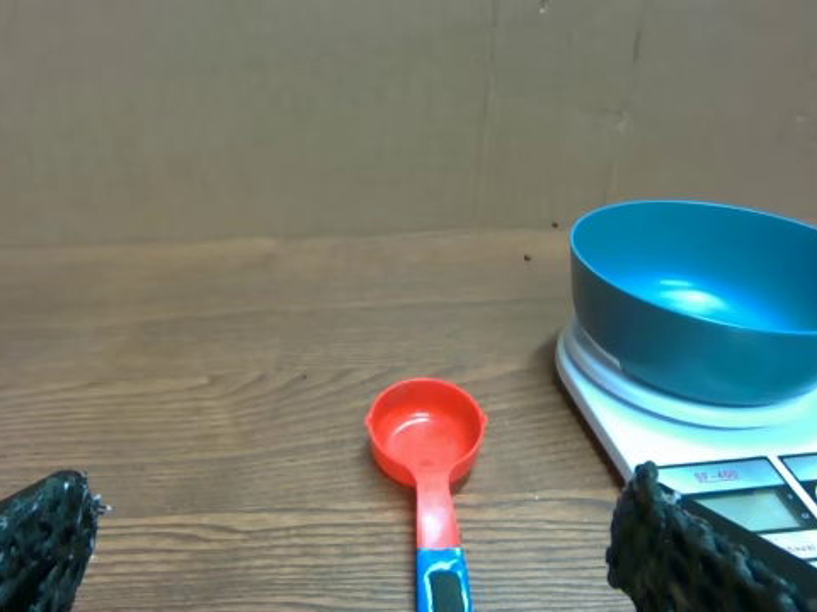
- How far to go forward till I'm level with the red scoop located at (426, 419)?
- approximately 19.7 cm
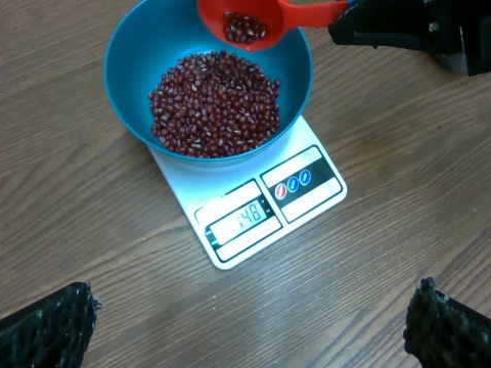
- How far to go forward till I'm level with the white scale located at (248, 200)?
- approximately 21.1 cm
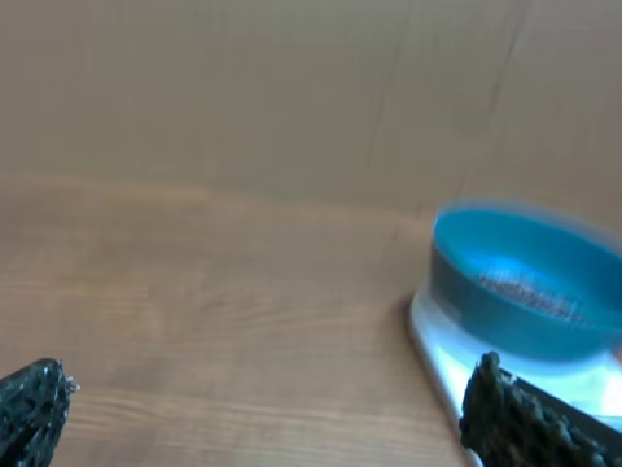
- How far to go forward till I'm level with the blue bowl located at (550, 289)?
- approximately 25.7 cm
